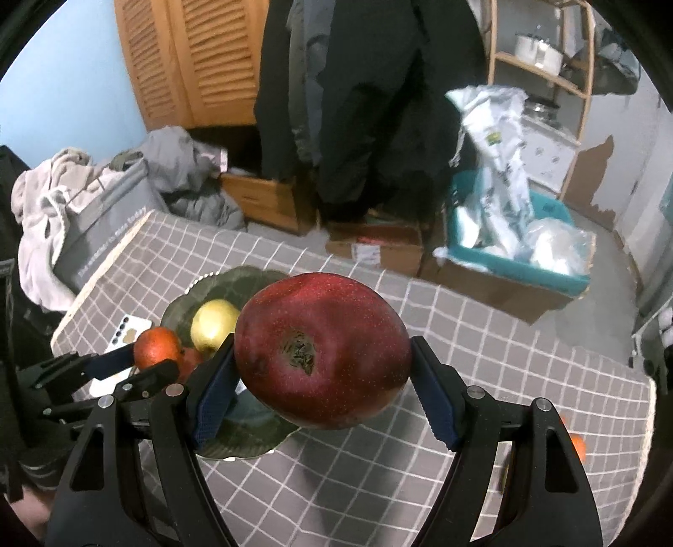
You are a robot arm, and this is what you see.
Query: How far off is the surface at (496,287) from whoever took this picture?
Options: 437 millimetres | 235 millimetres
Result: 437 millimetres
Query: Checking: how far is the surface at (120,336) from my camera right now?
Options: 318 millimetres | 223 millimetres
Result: 318 millimetres
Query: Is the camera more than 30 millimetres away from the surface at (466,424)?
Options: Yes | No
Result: Yes
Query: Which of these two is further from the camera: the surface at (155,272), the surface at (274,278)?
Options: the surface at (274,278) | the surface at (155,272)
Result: the surface at (155,272)
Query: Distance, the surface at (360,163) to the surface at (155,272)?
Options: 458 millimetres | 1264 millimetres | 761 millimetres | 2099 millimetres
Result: 458 millimetres
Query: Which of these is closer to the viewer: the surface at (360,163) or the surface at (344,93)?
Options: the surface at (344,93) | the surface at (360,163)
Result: the surface at (344,93)
